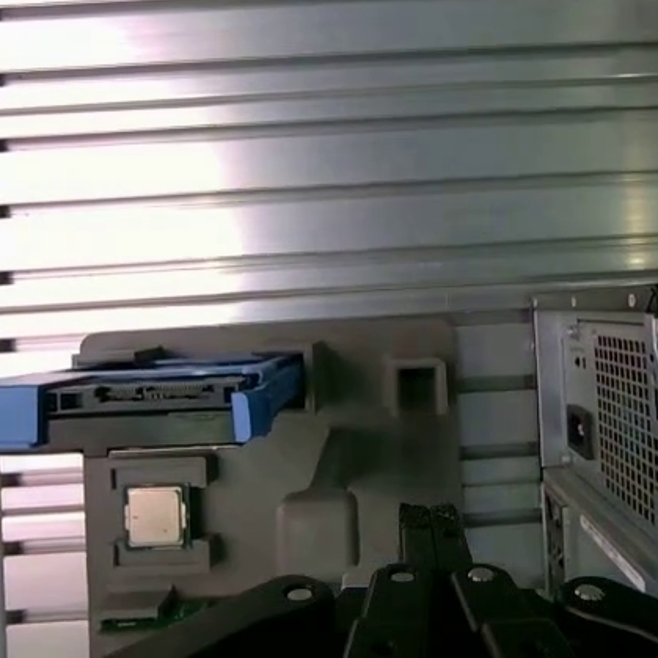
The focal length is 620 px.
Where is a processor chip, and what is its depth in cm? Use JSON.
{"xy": [157, 508], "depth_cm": 34.3}
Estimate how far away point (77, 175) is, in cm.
36.8
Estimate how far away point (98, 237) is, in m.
0.367
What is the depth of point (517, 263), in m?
0.371
